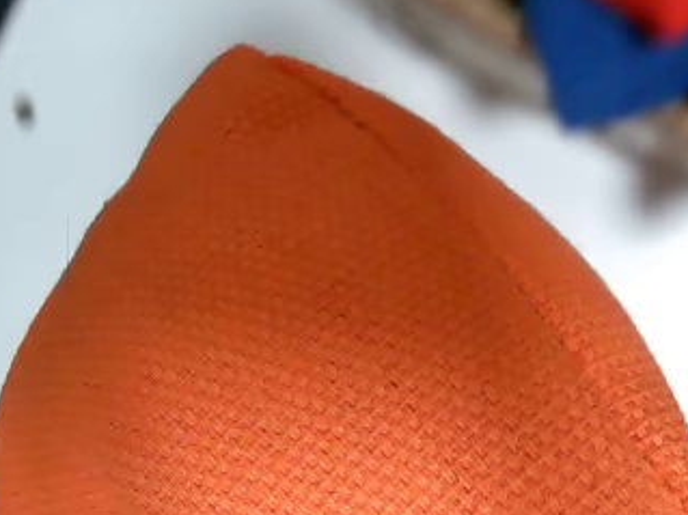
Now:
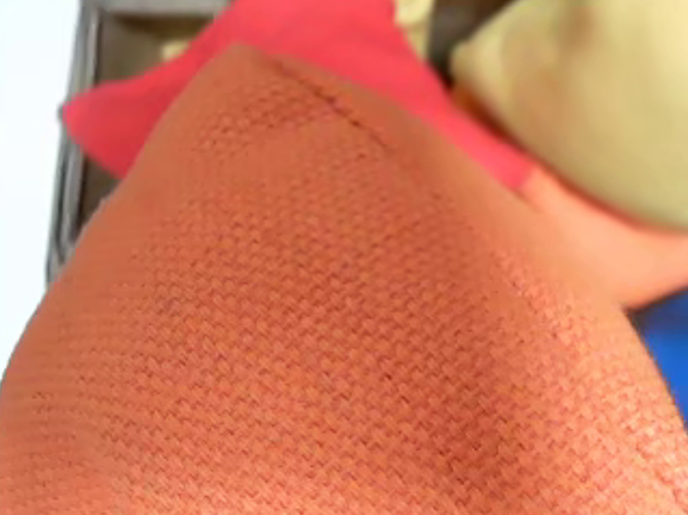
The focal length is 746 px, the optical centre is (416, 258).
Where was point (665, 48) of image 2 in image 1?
out of view
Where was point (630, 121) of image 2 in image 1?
out of view
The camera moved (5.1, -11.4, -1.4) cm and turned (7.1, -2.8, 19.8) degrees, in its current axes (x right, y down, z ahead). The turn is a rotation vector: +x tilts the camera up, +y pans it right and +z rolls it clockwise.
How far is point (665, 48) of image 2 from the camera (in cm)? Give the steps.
Same point in image 1: out of view, so can't triangulate
Depth ≈ 11.3 cm
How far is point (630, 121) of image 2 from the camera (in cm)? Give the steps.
Same point in image 1: out of view, so can't triangulate
Depth ≈ 12.5 cm
